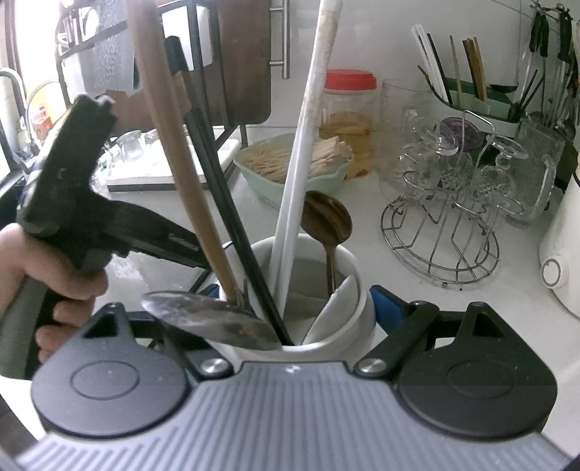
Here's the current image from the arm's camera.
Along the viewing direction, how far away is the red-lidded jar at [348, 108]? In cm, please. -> 37.0 cm
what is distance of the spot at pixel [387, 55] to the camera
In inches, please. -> 14.6 in
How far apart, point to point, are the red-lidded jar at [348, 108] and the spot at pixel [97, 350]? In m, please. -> 0.403 m
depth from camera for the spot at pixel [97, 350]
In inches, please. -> 2.0 in
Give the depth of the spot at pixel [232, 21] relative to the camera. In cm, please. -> 33.8 cm
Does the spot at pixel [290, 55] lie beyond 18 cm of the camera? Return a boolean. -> True
